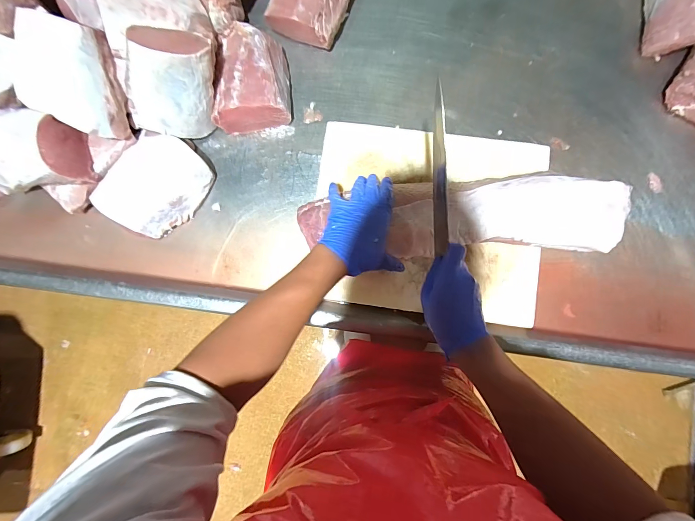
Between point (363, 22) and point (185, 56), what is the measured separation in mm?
341

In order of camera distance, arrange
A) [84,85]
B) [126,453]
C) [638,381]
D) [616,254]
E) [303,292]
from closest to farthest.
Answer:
1. [126,453]
2. [303,292]
3. [84,85]
4. [616,254]
5. [638,381]

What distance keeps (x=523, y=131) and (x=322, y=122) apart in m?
0.357

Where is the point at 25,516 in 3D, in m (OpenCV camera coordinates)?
(-0.186, 0.148, 0.190)

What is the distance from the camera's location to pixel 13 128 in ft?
1.628

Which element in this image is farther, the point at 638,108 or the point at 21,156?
the point at 638,108

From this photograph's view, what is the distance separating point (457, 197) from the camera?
486 millimetres

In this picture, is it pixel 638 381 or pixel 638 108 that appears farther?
pixel 638 381

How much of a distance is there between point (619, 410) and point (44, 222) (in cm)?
199.8

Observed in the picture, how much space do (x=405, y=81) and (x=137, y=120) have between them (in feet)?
1.551

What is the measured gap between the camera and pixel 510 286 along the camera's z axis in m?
0.537

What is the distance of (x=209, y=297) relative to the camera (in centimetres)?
54.5

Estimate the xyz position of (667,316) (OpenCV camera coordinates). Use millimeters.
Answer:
(531, 93, 546)

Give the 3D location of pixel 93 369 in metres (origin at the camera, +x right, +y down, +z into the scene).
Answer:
(-1.045, 0.448, 1.356)

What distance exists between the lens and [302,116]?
60.2 centimetres

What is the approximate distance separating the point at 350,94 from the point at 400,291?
1.210 ft

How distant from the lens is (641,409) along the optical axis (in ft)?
4.497

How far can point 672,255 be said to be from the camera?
557 mm

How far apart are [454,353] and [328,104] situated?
477mm

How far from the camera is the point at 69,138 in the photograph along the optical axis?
511mm

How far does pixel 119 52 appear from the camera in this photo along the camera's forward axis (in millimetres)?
494

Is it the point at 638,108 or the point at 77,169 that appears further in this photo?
the point at 638,108

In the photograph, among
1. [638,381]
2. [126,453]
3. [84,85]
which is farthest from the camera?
[638,381]
